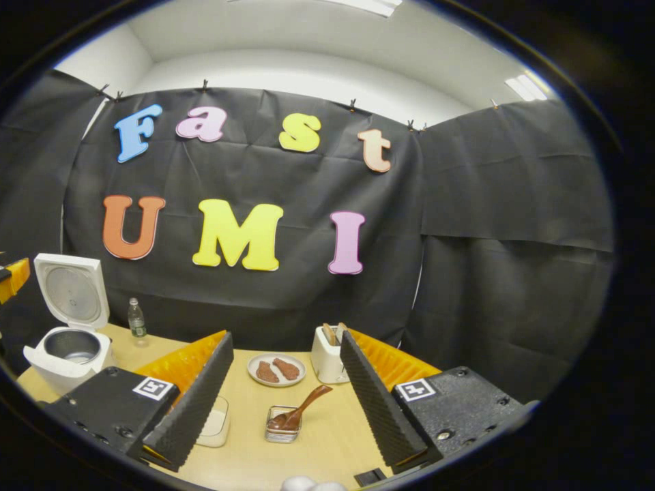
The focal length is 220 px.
1. Report the point-to-point distance between pixel column 187, row 374 and pixel column 231, row 170. Use cm. Round it.
Looks like 93 centimeters.
2. Say the depth of pixel column 305, row 347. Use cm. Round it.
Around 95 centimeters.
3. How do pixel column 187, row 374 and pixel column 148, row 185 compare, which is closer to the camera?
It's pixel column 187, row 374.
4. does pixel column 292, row 264 exceed 60 centimeters in distance from the camera
Yes
5. From where this photo was taken, how far away is pixel column 231, row 170 (cm)? Round it.
Roughly 82 centimeters from the viewpoint.
6. Depth-wise, pixel column 398, row 346 or pixel column 142, row 251: which comes first?
Pixel column 142, row 251 is in front.
7. Estimate the distance that separates pixel column 292, row 264 and pixel column 305, row 347. Use cm. Round it.
The distance is about 46 centimeters.
